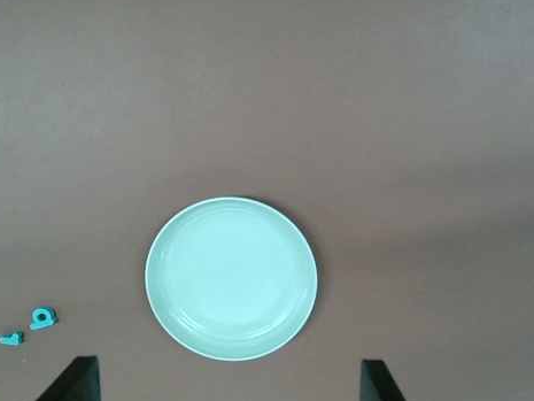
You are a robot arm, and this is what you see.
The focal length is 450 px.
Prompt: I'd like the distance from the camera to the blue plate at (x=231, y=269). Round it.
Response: It's roughly 0.53 m from the lens.

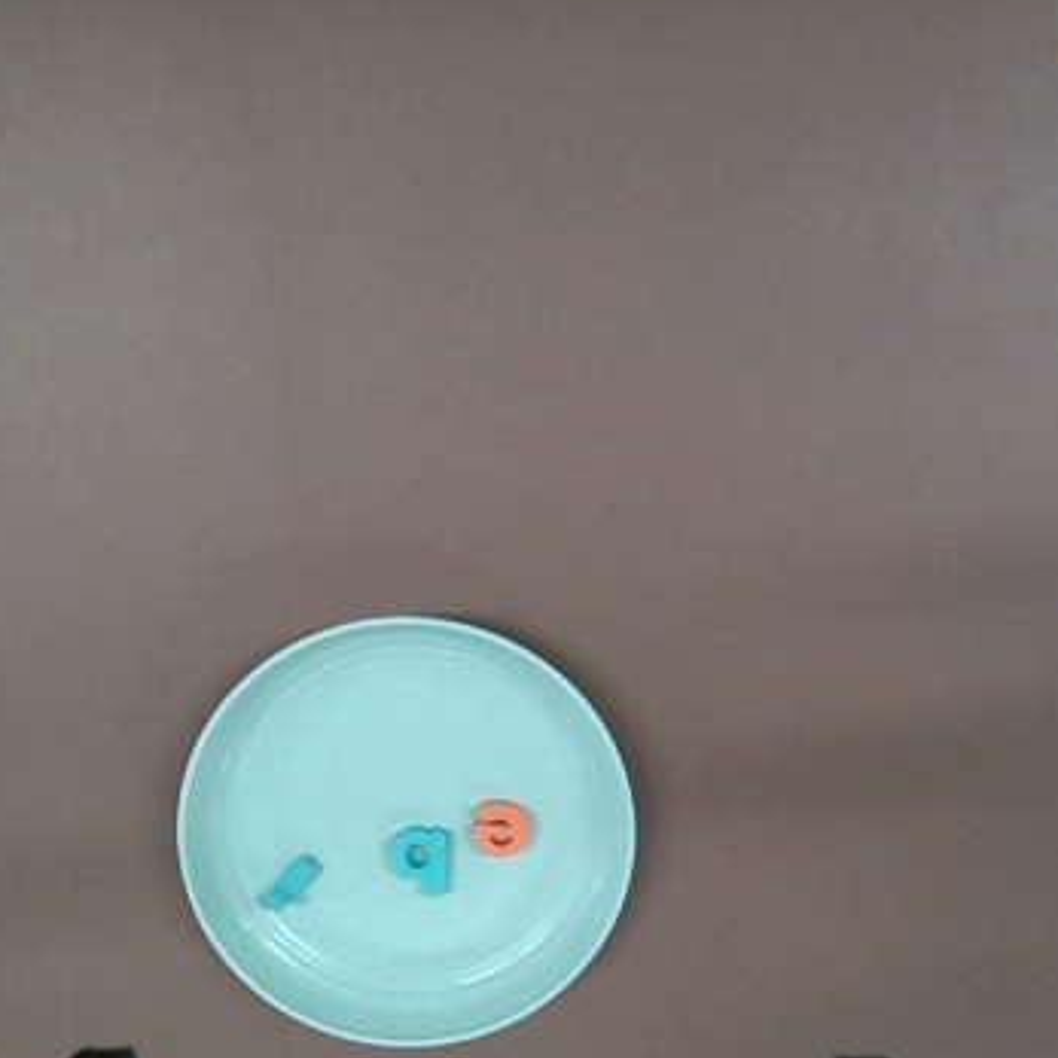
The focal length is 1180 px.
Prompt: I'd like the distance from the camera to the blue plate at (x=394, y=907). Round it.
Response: It's roughly 0.54 m from the lens.

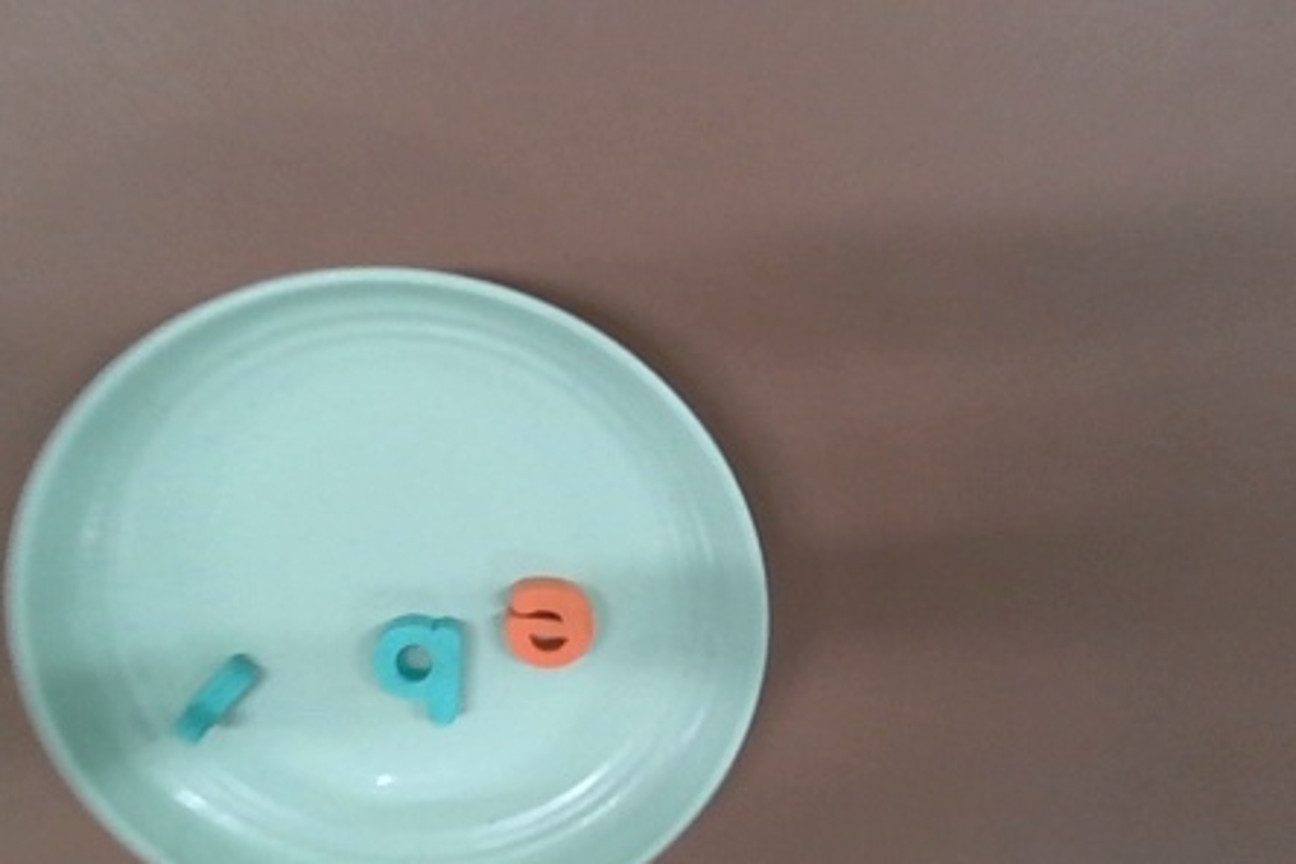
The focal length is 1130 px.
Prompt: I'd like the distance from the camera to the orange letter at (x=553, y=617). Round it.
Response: It's roughly 0.32 m from the lens.

